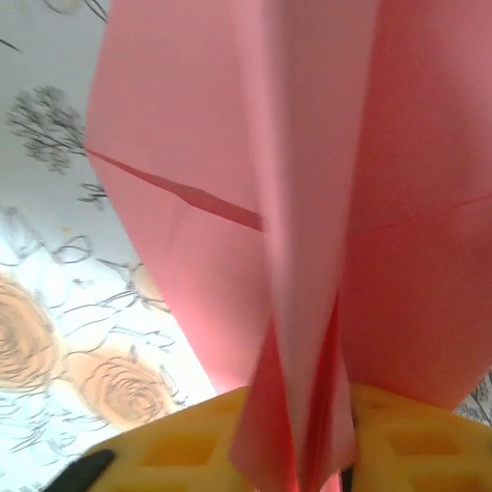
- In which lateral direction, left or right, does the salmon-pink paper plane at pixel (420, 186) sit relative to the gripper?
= right
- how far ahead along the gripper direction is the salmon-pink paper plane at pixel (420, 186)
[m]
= 0.009
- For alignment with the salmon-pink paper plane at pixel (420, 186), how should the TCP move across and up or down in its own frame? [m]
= right by 0.023; up by 0.049
